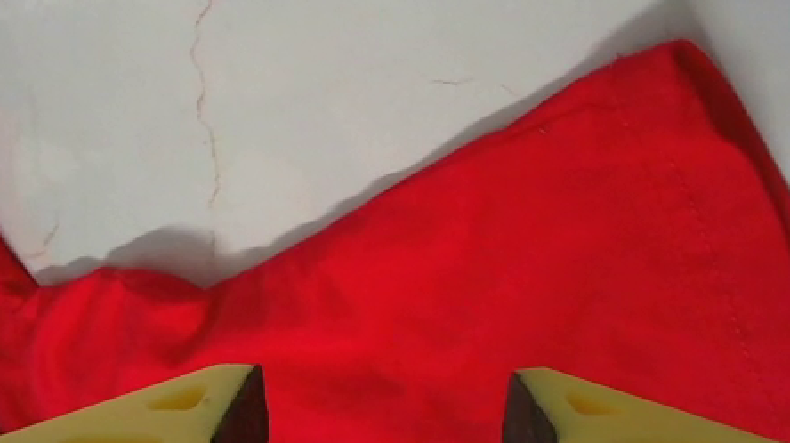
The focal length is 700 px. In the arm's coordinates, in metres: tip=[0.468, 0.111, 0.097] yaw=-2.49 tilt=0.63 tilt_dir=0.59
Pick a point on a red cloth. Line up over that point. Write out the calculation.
Red cloth: pixel (618, 239)
Spot straight below the gripper: (597, 185)
Offset right in the picture ≈ 0.006 m
Offset up in the picture ≈ -0.012 m
Picture right, in the arm's axes = (cos(yaw), sin(yaw)) = (cos(-2.49), sin(-2.49)) = (-0.795, -0.606)
Picture up, in the arm's axes = (-sin(yaw), cos(yaw)) = (0.606, -0.795)
Move = offset right × picture right + offset up × picture up = 0.006 × (-0.795, -0.606) + (-0.012) × (0.606, -0.795) = (-0.012, 0.006) m
New position = tip + move = (0.468, 0.111) + (-0.012, 0.006) = (0.456, 0.117) m
Length of the move = √((-0.012)² + 0.006²) = 0.013 m
Lined up before moving (within 0.02 m)? 0.013 < 0.02, so yes
